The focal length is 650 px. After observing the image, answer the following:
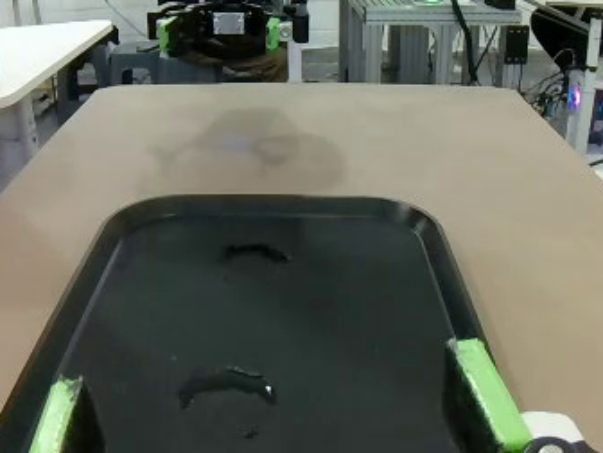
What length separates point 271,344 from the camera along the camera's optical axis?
1.301 ft

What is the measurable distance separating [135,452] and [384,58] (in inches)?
101.67

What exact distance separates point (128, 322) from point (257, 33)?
31.4cm

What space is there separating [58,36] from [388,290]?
984 millimetres

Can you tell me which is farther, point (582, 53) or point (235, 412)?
point (582, 53)

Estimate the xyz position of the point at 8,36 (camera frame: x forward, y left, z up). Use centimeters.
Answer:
(118.1, 59.5, 38.3)

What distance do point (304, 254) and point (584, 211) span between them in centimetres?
26.9

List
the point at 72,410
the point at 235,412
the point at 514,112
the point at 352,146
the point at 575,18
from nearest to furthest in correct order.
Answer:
the point at 72,410 → the point at 235,412 → the point at 352,146 → the point at 514,112 → the point at 575,18

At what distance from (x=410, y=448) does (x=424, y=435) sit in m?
0.013

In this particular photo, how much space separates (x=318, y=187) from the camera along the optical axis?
592mm

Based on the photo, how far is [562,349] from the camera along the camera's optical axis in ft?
1.292

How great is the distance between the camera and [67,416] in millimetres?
121

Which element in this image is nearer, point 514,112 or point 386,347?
point 386,347

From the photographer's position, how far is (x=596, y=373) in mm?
371

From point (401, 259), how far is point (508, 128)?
336mm

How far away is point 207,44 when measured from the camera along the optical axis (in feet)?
1.964

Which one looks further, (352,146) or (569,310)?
(352,146)

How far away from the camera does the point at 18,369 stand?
364mm

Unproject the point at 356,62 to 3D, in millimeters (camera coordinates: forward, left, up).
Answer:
(2694, -239, 700)

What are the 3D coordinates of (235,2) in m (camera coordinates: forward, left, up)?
(0.605, 0.063, 0.219)

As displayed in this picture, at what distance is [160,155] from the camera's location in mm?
656

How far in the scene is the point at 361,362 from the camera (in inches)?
15.01

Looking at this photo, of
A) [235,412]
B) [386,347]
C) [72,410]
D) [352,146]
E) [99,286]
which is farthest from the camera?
[352,146]
